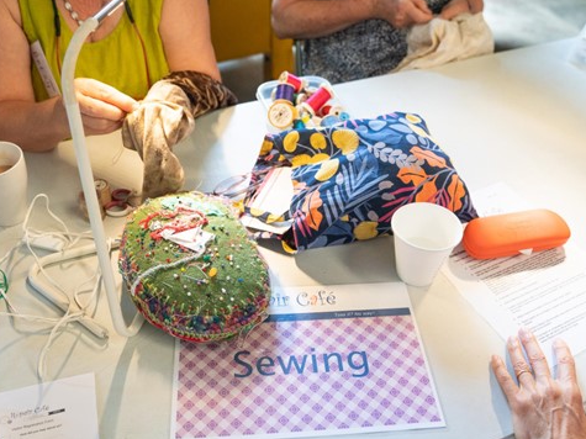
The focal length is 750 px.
The camera sees the blue floral fabric bundle near [360, 179] at a depth of 40.3 inches.
The camera's distance to the orange hard case near [515, 233] comes out to 41.0 inches.
The green beaded pin cushion near [194, 268] sits 35.1 inches from the camera.
